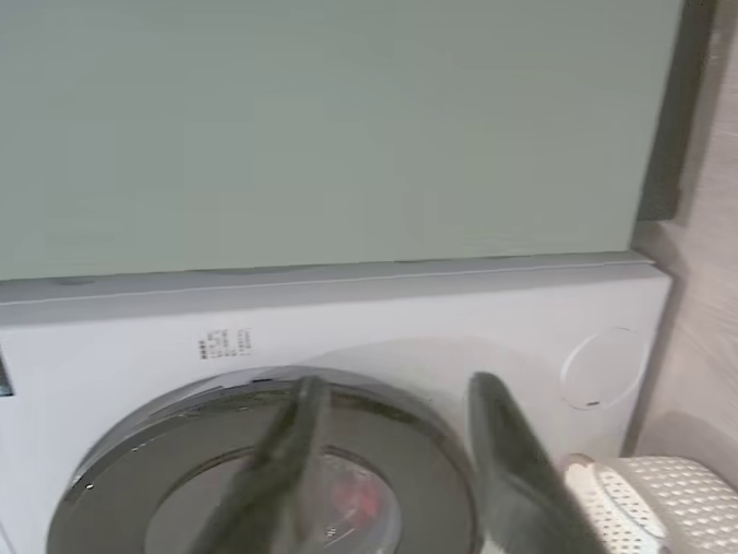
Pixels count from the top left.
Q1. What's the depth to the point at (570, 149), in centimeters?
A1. ~54.7 centimeters.

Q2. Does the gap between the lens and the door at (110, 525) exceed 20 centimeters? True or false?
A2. True.

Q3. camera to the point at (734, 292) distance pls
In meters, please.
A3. ~0.559 meters.

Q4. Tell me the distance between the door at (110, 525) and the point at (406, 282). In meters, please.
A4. ~0.406 meters.

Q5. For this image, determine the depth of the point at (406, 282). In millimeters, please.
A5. ~559 millimeters.

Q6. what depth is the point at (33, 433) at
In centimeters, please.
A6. ~52.8 centimeters.

